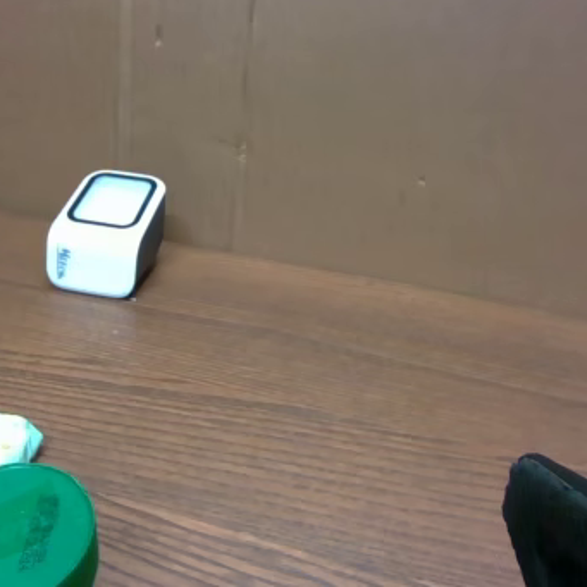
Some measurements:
Operator: Shift the hand to face the green-lidded jar at <30, 536>: how much over and up or down?
A) 0.075 m to the right, 0.096 m up
B) 0.075 m to the left, 0.096 m up
C) 0.075 m to the left, 0.096 m down
D) 0.075 m to the right, 0.096 m down
Robot: C) 0.075 m to the left, 0.096 m down
Operator: Along the gripper's pointing direction, would the green-lidded jar at <30, 536> lie beyond a 0.09 m advance?
A) No
B) Yes
Robot: A) No
